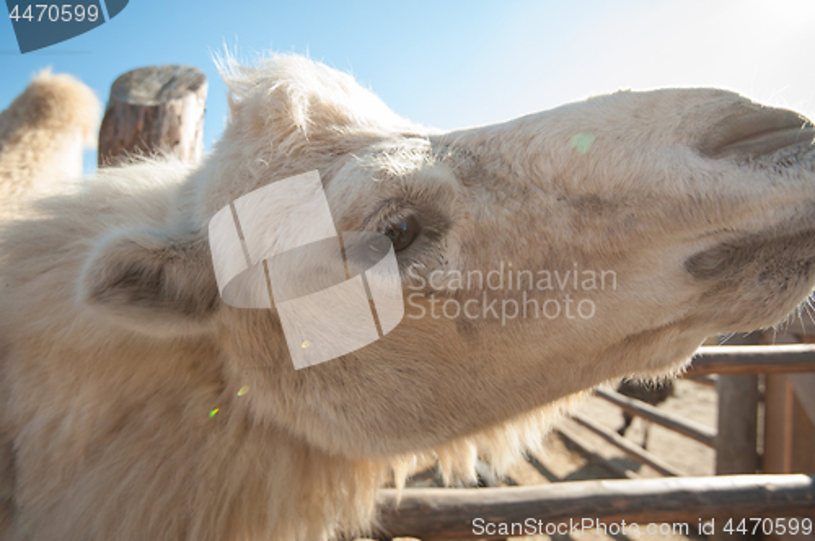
(1) the wooden post at pixel 155,114, width
Use inches. Leave out the unit.
Solution: 6.6
(2) How far away does the wooden post at pixel 155,114 sit from the point where this was shot, in inches? Leave out the unit.
Solution: 35.6
